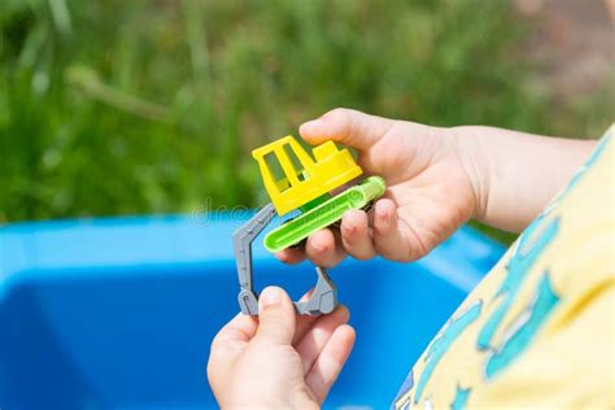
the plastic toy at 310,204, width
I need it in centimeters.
About 3.1 centimeters.

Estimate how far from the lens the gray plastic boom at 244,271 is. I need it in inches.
About 25.1 inches.

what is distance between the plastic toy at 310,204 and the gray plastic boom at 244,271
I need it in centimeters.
About 4.2 centimeters.

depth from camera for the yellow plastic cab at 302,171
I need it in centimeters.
About 63.6 centimeters.

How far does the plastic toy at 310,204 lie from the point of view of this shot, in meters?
About 0.632 meters.

